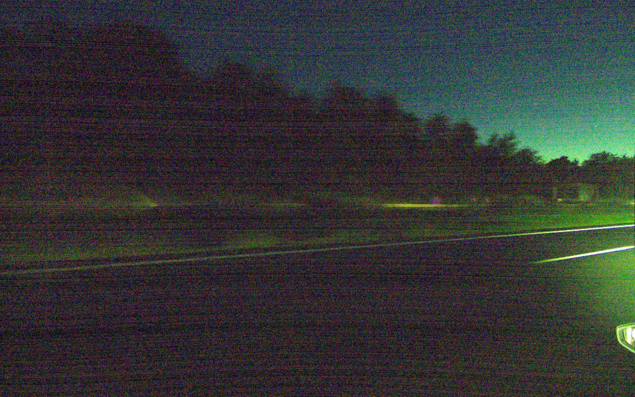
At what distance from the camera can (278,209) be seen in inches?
491

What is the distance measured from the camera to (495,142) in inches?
2600

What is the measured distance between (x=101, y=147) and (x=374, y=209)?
2534 cm

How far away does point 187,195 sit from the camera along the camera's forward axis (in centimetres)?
3012

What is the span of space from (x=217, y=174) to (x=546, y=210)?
28.0m

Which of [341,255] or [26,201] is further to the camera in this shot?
[26,201]

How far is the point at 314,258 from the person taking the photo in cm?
794

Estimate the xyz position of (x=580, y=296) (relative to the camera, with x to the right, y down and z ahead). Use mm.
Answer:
(4190, 1483, 5233)

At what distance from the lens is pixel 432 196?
4801 centimetres

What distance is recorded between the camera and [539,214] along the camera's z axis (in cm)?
2031

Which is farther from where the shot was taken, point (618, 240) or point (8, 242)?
point (618, 240)

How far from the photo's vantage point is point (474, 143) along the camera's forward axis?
59208 millimetres

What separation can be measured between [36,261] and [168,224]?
9.23 ft

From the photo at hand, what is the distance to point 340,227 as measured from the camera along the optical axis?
12.2m

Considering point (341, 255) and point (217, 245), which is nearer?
point (341, 255)

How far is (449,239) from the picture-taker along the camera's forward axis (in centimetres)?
1229

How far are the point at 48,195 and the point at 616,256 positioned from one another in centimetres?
3336

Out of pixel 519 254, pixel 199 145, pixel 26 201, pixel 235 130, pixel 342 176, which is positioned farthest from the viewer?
pixel 342 176

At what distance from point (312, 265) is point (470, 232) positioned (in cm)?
1100

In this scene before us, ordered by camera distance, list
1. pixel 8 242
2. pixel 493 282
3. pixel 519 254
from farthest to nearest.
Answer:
1. pixel 519 254
2. pixel 8 242
3. pixel 493 282

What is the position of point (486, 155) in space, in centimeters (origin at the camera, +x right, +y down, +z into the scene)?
(2946, -770, 5770)

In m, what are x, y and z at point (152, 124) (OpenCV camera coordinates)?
(-15.30, -6.69, 29.83)

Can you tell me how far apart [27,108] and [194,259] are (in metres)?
27.5
